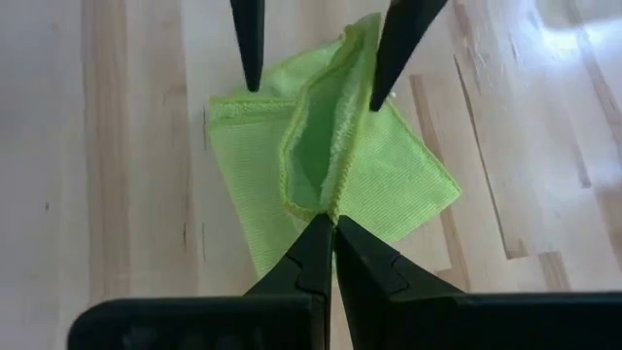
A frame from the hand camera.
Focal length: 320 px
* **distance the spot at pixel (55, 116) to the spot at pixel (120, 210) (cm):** 8.7
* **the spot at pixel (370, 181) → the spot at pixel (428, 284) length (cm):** 17.2
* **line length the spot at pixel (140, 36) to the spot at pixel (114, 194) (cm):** 12.6
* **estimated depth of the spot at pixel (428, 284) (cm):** 6.2
